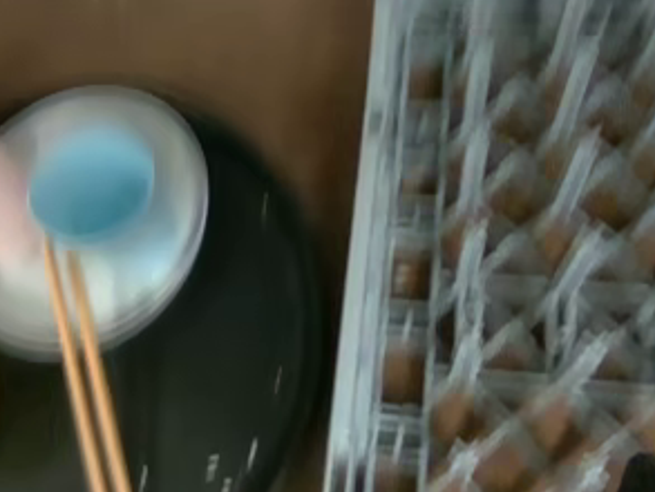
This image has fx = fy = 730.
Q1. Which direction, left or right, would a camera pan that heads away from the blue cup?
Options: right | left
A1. right

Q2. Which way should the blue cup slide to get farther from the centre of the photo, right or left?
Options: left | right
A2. left

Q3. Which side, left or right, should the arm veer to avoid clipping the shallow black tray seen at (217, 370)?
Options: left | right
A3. right

